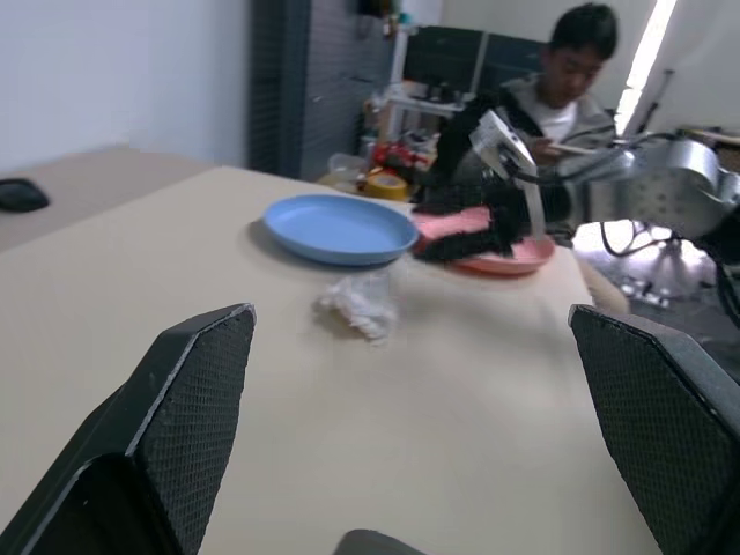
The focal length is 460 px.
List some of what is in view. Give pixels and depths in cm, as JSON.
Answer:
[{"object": "person", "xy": [572, 69], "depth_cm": 108.9}]

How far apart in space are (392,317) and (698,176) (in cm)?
26.8

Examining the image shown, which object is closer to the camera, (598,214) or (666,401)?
(666,401)

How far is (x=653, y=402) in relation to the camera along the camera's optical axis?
0.072 meters

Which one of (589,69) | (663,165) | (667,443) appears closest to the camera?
(667,443)

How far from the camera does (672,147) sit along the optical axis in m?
0.364

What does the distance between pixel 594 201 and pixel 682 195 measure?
2.51 inches

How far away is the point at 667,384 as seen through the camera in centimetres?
6.9

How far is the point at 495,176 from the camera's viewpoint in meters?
0.405

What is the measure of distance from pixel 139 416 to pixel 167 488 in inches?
0.44

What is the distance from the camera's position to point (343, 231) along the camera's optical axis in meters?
0.585

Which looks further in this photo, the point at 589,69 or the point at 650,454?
the point at 589,69

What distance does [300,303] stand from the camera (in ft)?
1.389

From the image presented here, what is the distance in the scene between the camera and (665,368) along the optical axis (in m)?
0.069

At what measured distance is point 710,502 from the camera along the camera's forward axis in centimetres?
6.1

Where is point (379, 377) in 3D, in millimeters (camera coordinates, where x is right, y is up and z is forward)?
(6, -75, 346)

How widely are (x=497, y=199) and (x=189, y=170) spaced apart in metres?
0.557

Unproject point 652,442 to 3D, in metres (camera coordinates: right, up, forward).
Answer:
(0.045, -0.026, 0.072)
